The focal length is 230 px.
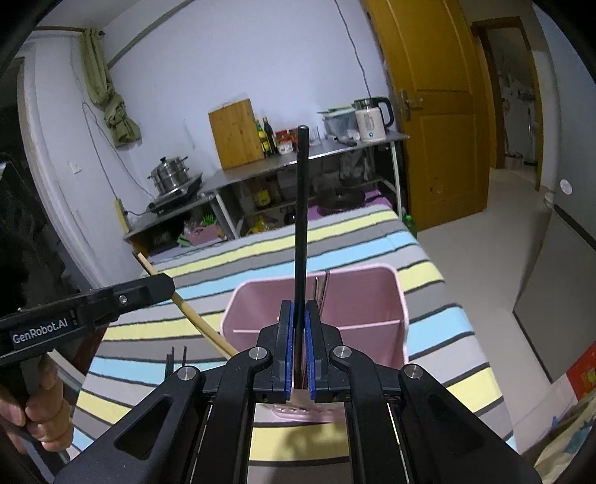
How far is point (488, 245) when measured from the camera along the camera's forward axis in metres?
1.157

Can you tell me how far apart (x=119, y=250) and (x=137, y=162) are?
75.2cm

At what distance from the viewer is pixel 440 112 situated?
1027 millimetres

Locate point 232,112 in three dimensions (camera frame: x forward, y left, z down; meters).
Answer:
(1.284, 0.417, -0.912)

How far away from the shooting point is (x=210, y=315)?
0.392 metres

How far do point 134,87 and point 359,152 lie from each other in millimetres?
1756

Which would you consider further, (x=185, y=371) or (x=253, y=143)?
(x=253, y=143)

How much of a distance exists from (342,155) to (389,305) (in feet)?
4.546

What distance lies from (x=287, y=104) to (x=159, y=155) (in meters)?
1.022

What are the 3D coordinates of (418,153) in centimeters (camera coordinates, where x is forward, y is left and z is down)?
(117.8, -75.5, -59.5)

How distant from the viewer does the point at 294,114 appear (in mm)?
1356

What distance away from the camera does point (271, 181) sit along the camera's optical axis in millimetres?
1492

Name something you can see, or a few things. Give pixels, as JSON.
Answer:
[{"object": "black chopstick", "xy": [301, 223]}]

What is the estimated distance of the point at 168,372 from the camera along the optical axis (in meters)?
0.303

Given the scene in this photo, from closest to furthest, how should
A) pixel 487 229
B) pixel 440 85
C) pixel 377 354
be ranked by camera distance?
1. pixel 377 354
2. pixel 440 85
3. pixel 487 229

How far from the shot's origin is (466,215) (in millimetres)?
1457

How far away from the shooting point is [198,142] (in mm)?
1409

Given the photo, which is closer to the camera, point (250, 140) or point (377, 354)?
point (377, 354)
